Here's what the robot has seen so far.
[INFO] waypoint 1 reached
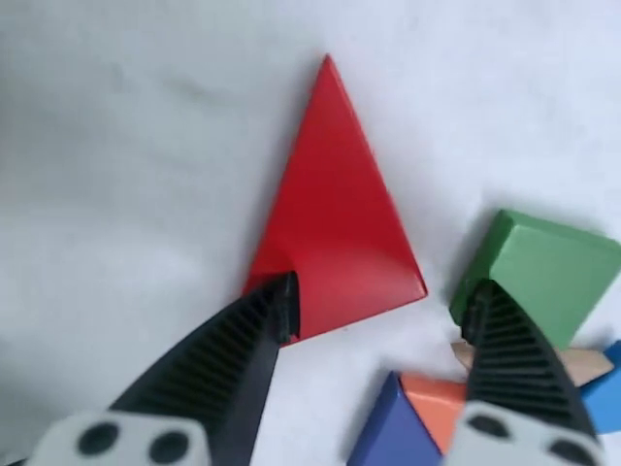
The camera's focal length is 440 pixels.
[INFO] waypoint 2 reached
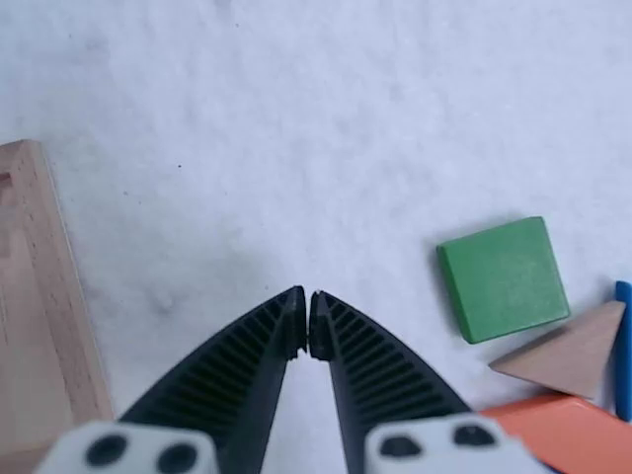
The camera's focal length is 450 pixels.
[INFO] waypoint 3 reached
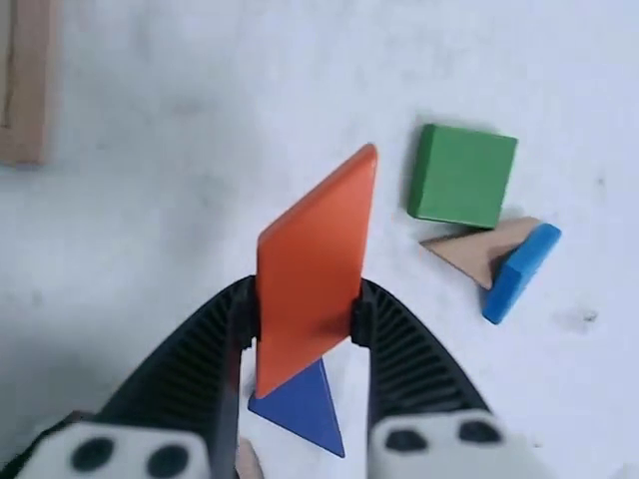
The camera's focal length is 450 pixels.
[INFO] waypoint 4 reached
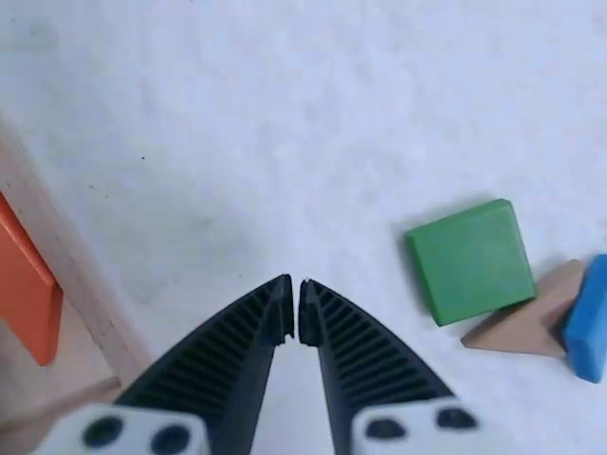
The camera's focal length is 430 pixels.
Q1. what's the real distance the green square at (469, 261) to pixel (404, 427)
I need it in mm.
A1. The green square at (469, 261) and pixel (404, 427) are 91mm apart.

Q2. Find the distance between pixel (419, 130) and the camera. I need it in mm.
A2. The camera is separated from pixel (419, 130) by 153mm.

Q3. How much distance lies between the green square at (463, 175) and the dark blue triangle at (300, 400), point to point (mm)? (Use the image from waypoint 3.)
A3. The real-world distance between the green square at (463, 175) and the dark blue triangle at (300, 400) is approximately 130mm.

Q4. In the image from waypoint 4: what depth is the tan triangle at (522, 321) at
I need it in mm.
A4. Along the camera's viewing axis, the tan triangle at (522, 321) is 159mm out.

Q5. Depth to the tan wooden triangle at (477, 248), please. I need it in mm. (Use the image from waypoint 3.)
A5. The distance between the lens and the tan wooden triangle at (477, 248) is 206mm.

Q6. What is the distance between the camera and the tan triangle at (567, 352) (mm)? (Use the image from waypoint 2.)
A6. From where the picture was taken, the tan triangle at (567, 352) is about 161mm away.

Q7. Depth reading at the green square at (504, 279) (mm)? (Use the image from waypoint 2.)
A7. Looking through the camera, the green square at (504, 279) is about 159mm away.

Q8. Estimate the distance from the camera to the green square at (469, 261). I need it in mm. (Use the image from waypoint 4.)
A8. Seen from the camera, the green square at (469, 261) lies at a depth of 153mm.

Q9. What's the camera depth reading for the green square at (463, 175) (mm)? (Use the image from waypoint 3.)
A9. The distance between the camera and the green square at (463, 175) comes out to 195mm.

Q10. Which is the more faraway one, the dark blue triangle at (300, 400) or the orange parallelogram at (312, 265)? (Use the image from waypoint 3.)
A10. Between the dark blue triangle at (300, 400) and the orange parallelogram at (312, 265), the object deeper in the scene is the dark blue triangle.

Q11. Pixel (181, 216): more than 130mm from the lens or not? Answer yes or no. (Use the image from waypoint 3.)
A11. yes

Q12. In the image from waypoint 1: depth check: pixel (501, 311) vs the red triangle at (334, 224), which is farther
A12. Out of pixel (501, 311) and the red triangle at (334, 224), the one further from the camera is the red triangle at (334, 224).

